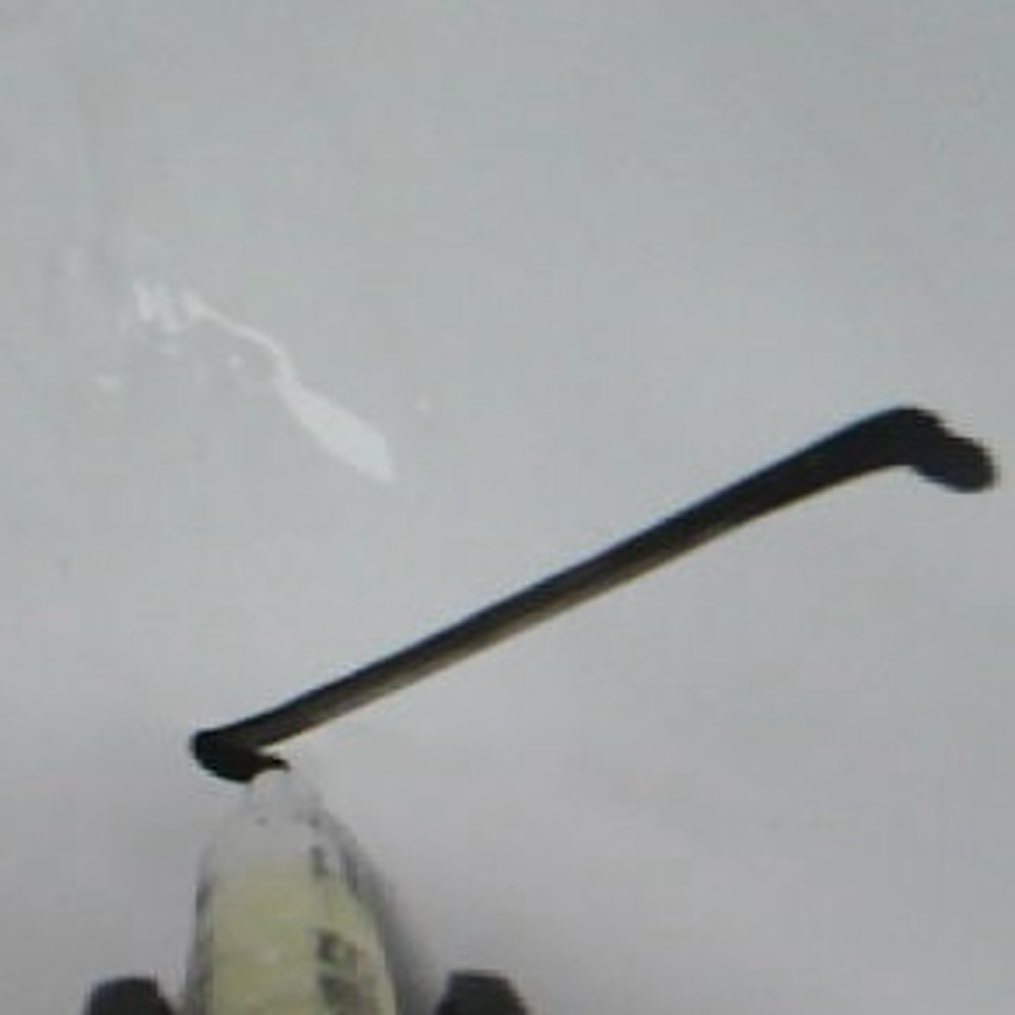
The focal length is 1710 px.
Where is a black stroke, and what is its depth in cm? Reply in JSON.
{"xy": [582, 593], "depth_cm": 16.9}
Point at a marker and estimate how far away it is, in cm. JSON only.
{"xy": [295, 1009], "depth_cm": 11.0}
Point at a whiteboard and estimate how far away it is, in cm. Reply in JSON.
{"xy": [757, 134], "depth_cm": 15.9}
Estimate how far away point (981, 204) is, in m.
0.15
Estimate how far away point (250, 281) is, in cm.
18.7
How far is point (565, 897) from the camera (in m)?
0.17
